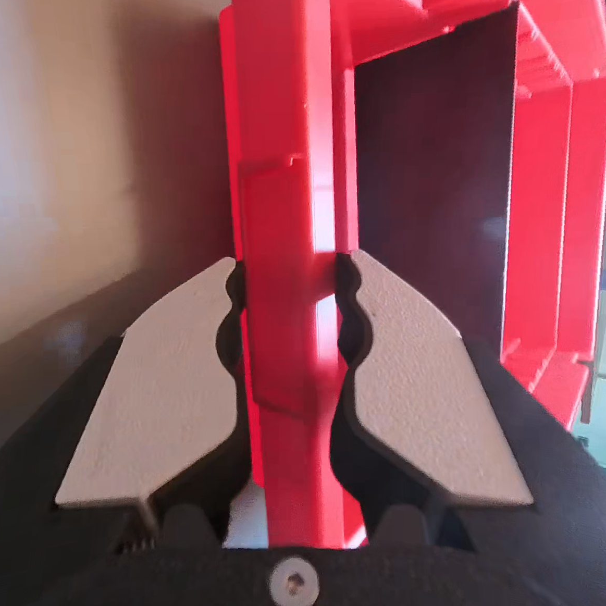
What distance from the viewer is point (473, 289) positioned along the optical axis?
0.193 m

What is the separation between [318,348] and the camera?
0.416 ft

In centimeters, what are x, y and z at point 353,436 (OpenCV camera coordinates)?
(0.9, 2.2, 7.2)

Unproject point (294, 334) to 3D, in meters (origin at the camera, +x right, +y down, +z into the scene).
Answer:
(-0.003, 0.009, 0.128)

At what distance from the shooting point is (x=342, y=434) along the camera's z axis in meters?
0.078

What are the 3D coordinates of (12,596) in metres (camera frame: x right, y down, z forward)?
(-0.036, 0.036, 0.052)

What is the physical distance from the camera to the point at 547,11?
181mm

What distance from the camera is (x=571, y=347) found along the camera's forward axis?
333mm

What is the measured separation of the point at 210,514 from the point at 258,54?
115 mm

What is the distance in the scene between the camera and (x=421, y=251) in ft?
0.670

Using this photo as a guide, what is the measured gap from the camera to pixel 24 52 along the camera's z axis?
0.335 ft

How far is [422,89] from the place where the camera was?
0.187 m

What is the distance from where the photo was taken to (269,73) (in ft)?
0.377
